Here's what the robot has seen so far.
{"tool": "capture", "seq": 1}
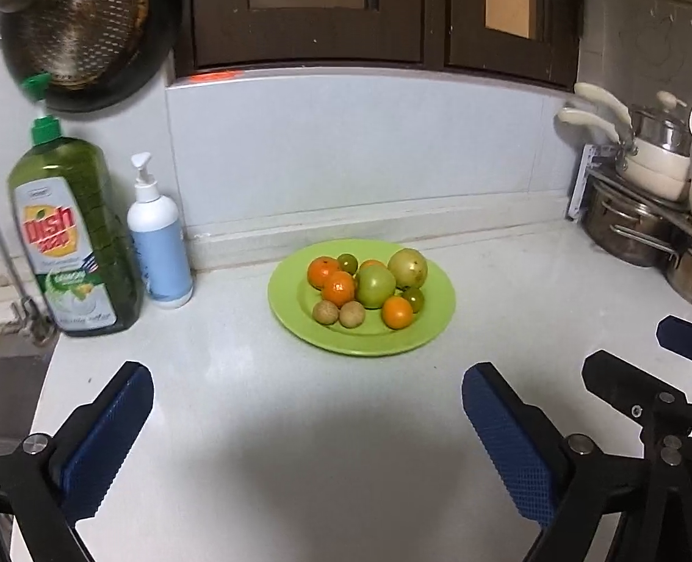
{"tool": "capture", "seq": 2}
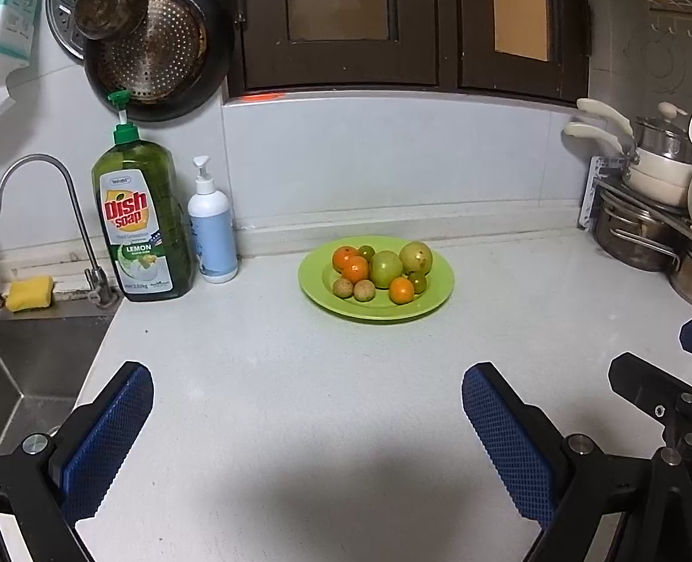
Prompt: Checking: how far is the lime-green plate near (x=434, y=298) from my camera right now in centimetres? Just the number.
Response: 48.0

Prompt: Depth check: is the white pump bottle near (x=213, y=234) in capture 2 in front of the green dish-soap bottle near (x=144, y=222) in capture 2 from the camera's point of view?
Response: no

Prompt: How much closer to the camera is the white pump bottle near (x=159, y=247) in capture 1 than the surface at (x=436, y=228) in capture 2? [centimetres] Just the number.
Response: 28.5

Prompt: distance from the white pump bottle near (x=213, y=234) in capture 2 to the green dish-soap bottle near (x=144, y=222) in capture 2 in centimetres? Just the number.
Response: 9.9

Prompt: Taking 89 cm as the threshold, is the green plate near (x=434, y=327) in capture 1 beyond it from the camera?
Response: no

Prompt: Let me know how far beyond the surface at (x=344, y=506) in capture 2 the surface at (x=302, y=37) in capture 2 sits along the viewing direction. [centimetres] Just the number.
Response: 26.1

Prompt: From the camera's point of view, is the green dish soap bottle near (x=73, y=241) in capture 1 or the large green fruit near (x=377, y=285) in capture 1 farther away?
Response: large green fruit

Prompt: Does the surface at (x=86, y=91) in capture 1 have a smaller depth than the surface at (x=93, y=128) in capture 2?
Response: yes

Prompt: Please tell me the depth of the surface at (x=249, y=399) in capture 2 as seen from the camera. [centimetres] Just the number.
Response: 35.7

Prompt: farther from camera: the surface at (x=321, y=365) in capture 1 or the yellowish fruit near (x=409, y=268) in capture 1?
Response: yellowish fruit near (x=409, y=268) in capture 1

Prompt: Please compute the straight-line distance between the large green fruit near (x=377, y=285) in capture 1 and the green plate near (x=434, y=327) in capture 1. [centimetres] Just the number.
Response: 7.8

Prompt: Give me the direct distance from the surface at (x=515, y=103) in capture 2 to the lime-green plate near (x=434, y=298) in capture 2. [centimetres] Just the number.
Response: 41.8

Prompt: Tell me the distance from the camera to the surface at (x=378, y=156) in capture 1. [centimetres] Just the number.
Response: 50.0

